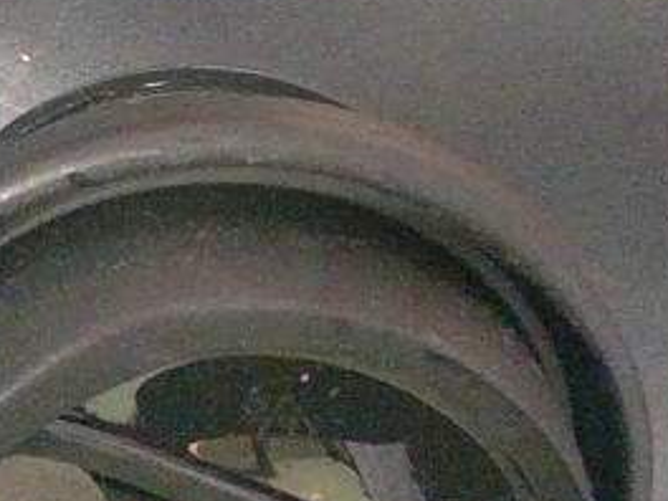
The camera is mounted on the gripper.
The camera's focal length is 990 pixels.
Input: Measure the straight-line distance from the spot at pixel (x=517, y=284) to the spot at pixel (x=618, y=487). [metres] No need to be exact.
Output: Approximately 0.03 metres
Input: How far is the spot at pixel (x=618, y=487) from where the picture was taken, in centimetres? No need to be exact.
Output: Approximately 11 centimetres
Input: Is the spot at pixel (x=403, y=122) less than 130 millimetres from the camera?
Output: No
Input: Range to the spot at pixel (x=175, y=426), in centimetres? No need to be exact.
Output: Approximately 9 centimetres
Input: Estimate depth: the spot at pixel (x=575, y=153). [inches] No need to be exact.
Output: Approximately 9 inches
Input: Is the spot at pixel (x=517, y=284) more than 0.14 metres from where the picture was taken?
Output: No
